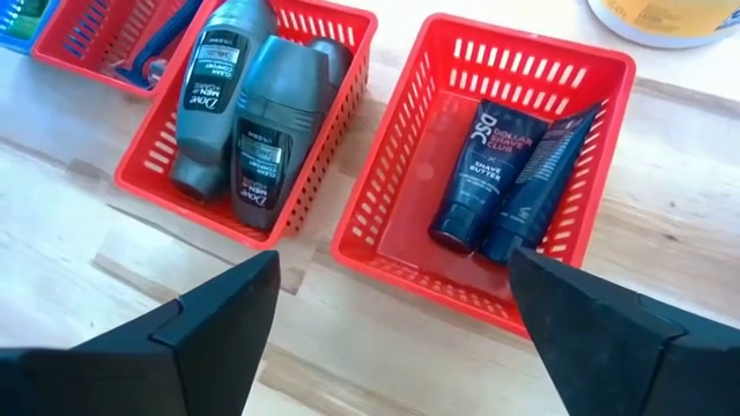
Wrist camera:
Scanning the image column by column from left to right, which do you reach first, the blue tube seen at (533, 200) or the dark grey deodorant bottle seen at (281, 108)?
The dark grey deodorant bottle
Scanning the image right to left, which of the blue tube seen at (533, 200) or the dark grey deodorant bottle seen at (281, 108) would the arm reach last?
The dark grey deodorant bottle
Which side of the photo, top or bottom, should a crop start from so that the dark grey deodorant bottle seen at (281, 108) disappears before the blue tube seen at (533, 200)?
Top
